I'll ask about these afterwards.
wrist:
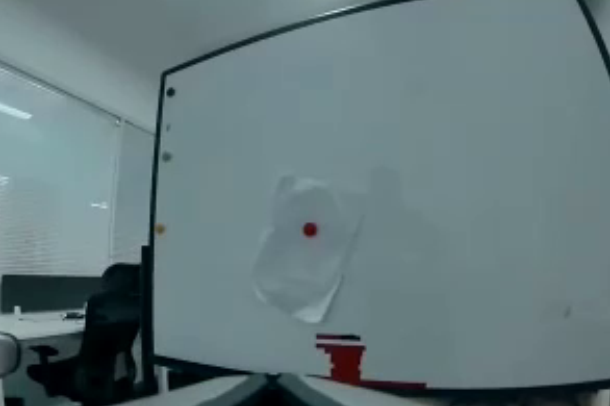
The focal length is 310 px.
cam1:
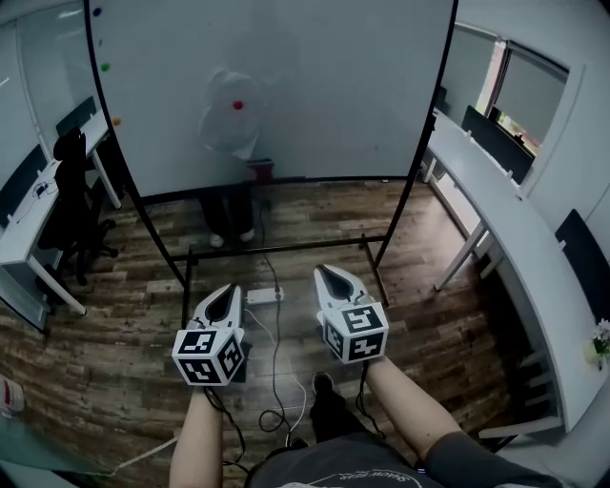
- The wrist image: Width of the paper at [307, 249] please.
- 0.198 m
